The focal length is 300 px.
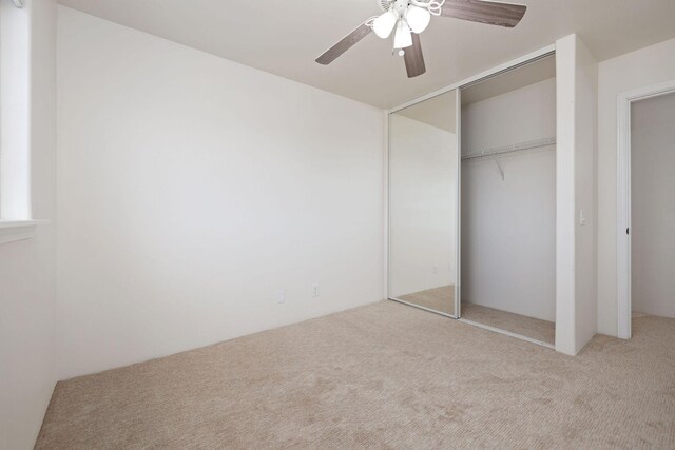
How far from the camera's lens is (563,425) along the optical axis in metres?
1.53

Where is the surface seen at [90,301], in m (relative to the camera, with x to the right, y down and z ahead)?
(-1.67, 0.52, 2.03)

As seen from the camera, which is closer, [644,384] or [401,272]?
[644,384]

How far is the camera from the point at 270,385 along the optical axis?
6.29 ft

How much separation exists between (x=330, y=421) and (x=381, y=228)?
8.26ft

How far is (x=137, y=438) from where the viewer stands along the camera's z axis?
1.46 metres

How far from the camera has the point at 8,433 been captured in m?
1.08

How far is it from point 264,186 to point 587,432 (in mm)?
2723

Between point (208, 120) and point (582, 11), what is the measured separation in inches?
110

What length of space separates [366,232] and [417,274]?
78cm

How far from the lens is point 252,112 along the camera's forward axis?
108 inches

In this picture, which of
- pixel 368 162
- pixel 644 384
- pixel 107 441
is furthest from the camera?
pixel 368 162

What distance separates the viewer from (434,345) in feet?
8.18

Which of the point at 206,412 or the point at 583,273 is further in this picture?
the point at 583,273

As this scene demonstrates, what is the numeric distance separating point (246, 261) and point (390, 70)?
2.19m

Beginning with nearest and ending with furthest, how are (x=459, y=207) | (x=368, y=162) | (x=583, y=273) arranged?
(x=583, y=273)
(x=459, y=207)
(x=368, y=162)

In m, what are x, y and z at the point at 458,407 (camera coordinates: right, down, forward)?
(0.68, 1.02, 1.68)

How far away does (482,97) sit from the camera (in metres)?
3.41

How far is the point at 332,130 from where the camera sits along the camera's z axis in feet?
10.9

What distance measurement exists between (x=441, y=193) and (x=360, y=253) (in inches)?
45.2

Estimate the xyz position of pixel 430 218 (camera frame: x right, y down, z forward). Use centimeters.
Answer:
(105, -7, 338)

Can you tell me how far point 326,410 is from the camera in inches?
65.6

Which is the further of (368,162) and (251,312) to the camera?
(368,162)
